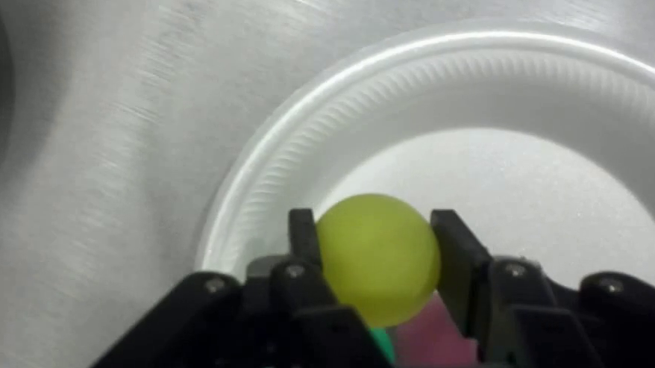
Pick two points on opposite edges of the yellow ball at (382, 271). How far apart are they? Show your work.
Actual span ≈ 3.9 cm
Endpoints: (370, 194), (391, 325)
Span in the image = √((391 − 370)² + (325 − 194)²) = 133 px
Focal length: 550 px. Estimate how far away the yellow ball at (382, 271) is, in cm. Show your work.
Depth = focal length × actual span ÷ span in the image = 550 × 3.9 ÷ 133 = 16.1 cm
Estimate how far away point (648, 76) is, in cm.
19.3
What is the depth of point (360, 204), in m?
0.165
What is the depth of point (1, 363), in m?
0.244
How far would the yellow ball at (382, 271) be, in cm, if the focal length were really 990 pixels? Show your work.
Depth = focal length × actual span ÷ span in the image = 990 × 3.9 ÷ 133 = 29.0 cm
